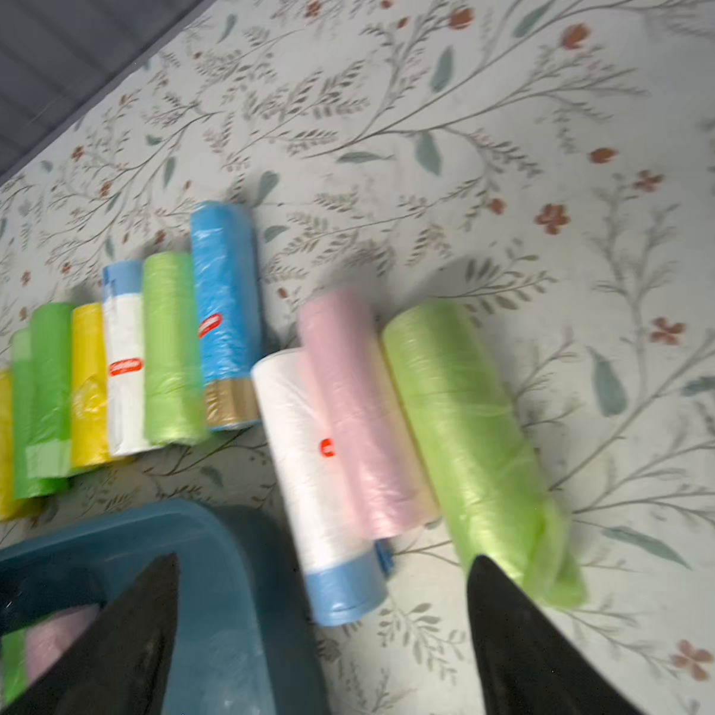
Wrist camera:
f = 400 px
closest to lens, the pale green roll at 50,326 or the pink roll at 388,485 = pink roll
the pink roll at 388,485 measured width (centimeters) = 3.9
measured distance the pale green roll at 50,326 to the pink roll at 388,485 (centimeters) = 33.4
